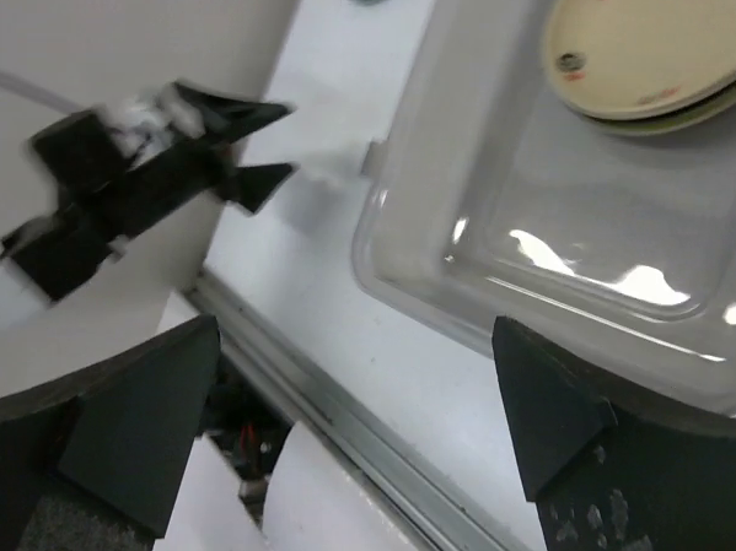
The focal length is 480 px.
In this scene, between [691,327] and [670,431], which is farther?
[691,327]

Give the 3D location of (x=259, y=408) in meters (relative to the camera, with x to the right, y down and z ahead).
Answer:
(-0.136, 0.166, 0.608)

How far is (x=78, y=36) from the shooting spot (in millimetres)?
621

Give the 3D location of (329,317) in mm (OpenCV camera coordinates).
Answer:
(-44, 48, 557)

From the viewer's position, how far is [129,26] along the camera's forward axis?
0.65 meters

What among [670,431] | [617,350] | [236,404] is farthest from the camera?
[236,404]

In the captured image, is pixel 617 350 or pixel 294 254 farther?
pixel 294 254

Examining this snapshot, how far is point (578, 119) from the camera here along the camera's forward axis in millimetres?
391

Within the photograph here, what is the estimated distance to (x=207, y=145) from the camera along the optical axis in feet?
1.53

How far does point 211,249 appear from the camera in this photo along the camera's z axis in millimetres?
781

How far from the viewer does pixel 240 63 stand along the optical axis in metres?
0.76

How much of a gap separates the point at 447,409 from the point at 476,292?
0.352 ft

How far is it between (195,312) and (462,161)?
49.9 centimetres

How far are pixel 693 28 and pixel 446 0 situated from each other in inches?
7.44

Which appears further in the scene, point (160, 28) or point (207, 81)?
point (207, 81)

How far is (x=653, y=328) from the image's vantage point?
330 mm

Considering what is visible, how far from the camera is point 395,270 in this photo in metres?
0.42

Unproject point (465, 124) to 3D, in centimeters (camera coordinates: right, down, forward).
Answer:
(9.3, -14.5, 45.7)

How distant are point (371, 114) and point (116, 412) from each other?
1.708 ft

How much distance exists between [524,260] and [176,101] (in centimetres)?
36.7

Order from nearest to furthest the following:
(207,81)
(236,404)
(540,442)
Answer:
(540,442) < (236,404) < (207,81)

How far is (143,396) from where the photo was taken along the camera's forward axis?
0.335 ft

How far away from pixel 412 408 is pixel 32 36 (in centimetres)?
64.2
